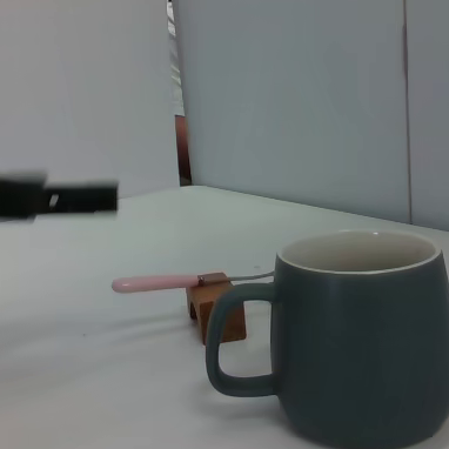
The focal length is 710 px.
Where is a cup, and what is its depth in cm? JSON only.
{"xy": [364, 377], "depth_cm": 32.0}
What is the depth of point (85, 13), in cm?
92.0
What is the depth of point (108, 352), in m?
0.467
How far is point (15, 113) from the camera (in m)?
0.889
